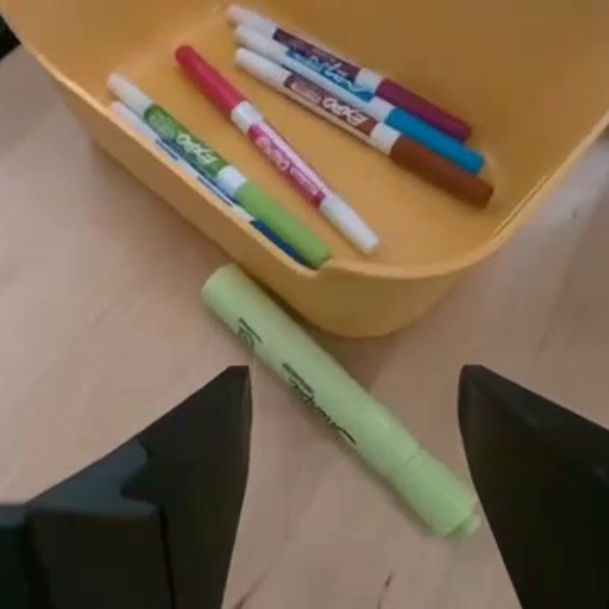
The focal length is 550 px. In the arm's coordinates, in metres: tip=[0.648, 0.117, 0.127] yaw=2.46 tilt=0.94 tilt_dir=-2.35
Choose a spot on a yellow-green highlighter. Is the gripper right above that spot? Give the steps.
Yellow-green highlighter: at (337, 403)
Where the gripper would land: (290, 504)
Error right in the image ≈ 0.013 m
Error up in the image ≈ 0.030 m
Image right, in the arm's axes = (cos(yaw), sin(yaw)) = (cos(2.46), sin(2.46)) = (-0.777, 0.630)
Image up, in the arm's axes = (-sin(yaw), cos(yaw)) = (-0.630, -0.777)
Move = error right · image right + error up · image up = 0.013 · (-0.777, 0.630) + 0.030 · (-0.630, -0.777) = (-0.029, -0.015) m
Goal = tip + move = (0.648, 0.117) + (-0.029, -0.015) = (0.619, 0.102) m
Length of the move = √((-0.029)² + (-0.015)²) = 0.033 m
Lined up (within 0.02 m)? 0.033 ≥ 0.02, so no
